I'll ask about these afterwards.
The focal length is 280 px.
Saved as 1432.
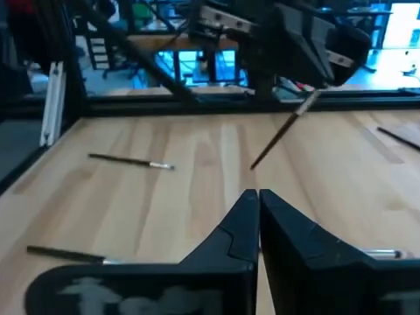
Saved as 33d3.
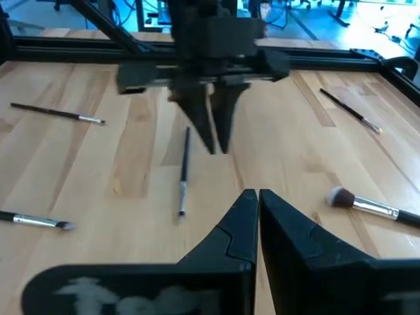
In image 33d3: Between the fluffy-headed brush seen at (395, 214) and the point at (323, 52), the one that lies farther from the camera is the point at (323, 52).
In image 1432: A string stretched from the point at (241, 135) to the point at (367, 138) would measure 21.0 centimetres.
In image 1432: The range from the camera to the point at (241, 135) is 48.6 centimetres.
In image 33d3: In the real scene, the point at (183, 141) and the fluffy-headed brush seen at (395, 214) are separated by 25.9 centimetres, point to point.
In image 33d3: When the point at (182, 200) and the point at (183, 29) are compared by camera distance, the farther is the point at (182, 200).
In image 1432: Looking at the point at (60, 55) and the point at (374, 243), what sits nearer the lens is the point at (374, 243).
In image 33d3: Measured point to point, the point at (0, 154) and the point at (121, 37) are 28.3 centimetres apart.
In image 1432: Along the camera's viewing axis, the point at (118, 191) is 36.5 centimetres out.
